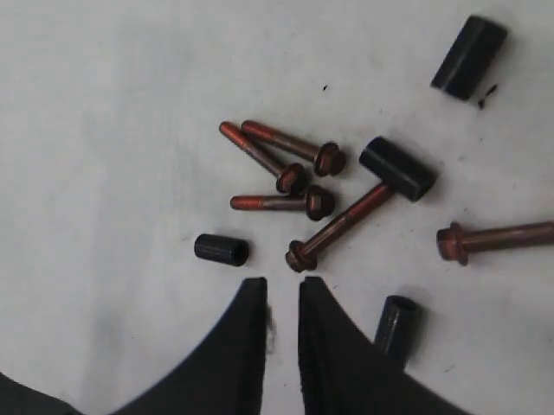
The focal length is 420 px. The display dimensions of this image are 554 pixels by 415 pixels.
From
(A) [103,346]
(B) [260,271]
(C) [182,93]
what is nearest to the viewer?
(B) [260,271]

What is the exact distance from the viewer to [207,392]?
0.066 meters

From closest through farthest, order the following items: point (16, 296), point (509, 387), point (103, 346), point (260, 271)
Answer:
point (509, 387), point (260, 271), point (103, 346), point (16, 296)

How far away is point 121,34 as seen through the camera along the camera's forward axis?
0.340 meters

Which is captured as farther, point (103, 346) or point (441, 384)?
point (103, 346)

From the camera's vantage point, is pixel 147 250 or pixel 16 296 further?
pixel 16 296

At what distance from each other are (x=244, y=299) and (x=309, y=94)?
0.544ft

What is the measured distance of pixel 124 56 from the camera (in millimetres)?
339

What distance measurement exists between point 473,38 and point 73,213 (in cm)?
35.4

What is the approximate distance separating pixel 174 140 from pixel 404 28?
0.576 ft

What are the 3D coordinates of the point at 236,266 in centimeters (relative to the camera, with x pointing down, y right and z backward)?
(4.9, -2.9, -26.6)

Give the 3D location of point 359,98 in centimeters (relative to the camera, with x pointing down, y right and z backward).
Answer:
(-4.8, 4.1, -22.5)

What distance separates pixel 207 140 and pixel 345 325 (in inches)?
8.61

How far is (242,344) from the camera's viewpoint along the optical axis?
0.267ft

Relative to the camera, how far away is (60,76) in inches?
15.48

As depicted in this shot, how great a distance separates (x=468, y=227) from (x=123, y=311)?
0.916 feet

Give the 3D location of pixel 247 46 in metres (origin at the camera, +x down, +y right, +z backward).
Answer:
(-0.090, -0.022, -0.267)

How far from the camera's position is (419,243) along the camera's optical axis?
8.24 inches

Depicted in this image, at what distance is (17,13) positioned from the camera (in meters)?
0.436

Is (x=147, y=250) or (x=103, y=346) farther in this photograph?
(x=103, y=346)

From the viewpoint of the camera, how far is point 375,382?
0.071 meters

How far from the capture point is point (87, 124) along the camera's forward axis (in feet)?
1.217

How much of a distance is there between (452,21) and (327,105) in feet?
0.238
